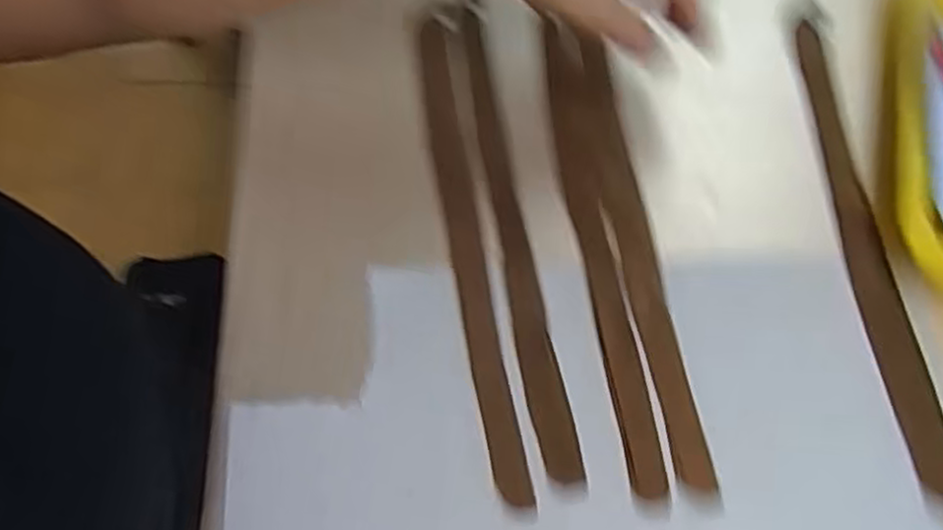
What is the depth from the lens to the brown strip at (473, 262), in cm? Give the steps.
Opposite edges: (425, 16), (516, 512)
Real span across the view ≈ 29.8 cm
Span in pixels = sqrt((516 - 425)^2 + (512 - 16)^2) = 504 px
Focal length ≈ 740 px
Distance = focal length * real span / span in pixels = 740 * 29.8 / 504 = 43.8 cm
